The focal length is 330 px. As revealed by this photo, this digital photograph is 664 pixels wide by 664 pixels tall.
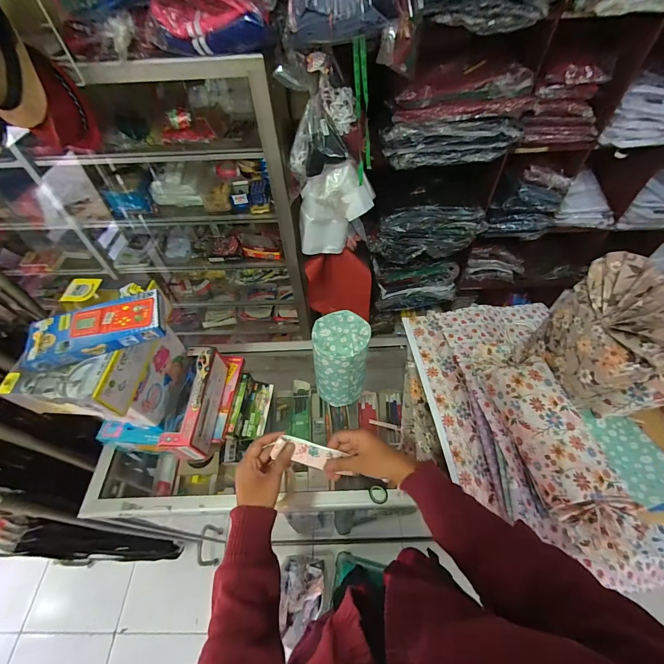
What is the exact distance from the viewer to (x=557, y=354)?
0.66m

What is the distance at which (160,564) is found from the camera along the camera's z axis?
1.38 metres

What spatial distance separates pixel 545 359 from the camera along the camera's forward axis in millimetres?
693

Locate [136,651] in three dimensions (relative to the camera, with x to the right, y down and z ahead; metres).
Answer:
(-0.765, 1.250, 1.295)

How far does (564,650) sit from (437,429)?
1.586 ft

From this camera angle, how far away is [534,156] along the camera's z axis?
1.01 metres

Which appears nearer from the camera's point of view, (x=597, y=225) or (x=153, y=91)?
(x=153, y=91)

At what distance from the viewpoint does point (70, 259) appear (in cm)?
150.1

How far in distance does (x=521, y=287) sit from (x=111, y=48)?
182.0 cm

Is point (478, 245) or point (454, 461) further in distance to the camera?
point (478, 245)

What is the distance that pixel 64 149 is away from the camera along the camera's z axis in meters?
0.88

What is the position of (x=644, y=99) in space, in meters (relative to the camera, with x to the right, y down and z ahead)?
(0.844, -0.627, 0.894)

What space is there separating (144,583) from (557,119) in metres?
2.19

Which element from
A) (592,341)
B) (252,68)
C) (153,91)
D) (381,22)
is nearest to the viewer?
(592,341)

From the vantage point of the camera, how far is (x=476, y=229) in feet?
3.96

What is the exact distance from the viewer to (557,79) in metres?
0.85

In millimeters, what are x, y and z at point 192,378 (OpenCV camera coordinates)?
(-267, 88, 635)

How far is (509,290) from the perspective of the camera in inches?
69.27

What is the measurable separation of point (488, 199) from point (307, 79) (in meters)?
0.71

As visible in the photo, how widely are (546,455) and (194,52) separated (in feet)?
3.54

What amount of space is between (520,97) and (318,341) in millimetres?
838

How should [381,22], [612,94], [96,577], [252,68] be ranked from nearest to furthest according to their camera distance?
[381,22]
[252,68]
[612,94]
[96,577]

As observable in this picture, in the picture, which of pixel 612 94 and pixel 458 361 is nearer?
pixel 458 361
